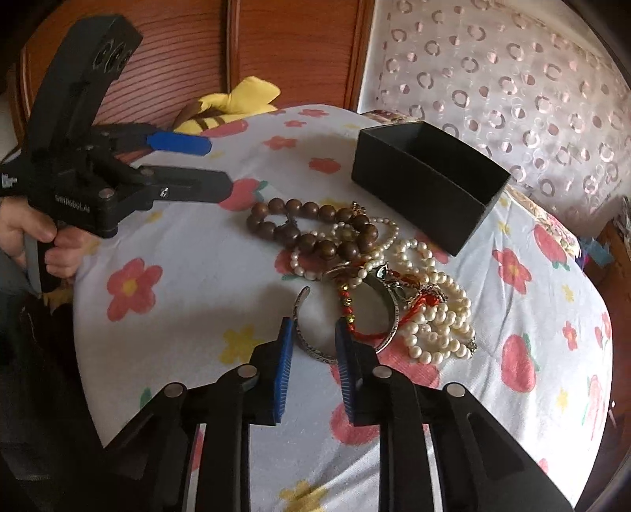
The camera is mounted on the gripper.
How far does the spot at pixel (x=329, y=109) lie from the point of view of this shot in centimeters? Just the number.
39.7
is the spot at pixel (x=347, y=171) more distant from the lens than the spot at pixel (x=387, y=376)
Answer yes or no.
yes
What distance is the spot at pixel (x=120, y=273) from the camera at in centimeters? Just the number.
14.6
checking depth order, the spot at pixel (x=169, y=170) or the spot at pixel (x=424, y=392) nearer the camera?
spot at pixel (x=424, y=392)
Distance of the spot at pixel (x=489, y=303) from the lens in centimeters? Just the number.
15.5
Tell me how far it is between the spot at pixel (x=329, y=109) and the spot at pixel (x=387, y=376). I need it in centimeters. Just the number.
46.7
